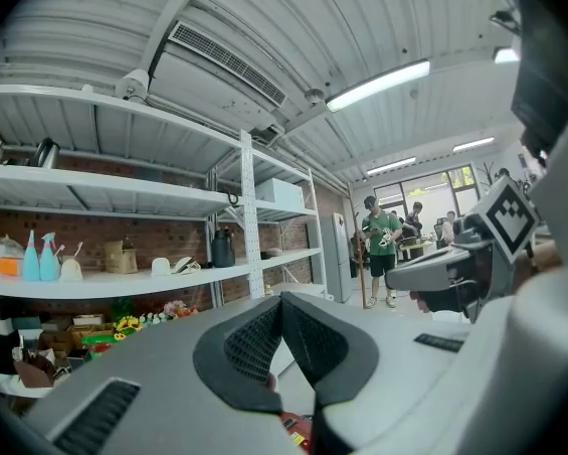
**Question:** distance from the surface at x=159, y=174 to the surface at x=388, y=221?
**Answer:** 2.39 m.

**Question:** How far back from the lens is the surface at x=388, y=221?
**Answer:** 1.84 m.

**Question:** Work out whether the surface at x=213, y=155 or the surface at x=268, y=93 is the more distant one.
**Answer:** The surface at x=268, y=93.

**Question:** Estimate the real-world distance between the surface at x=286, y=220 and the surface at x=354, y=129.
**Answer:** 2.02 m.

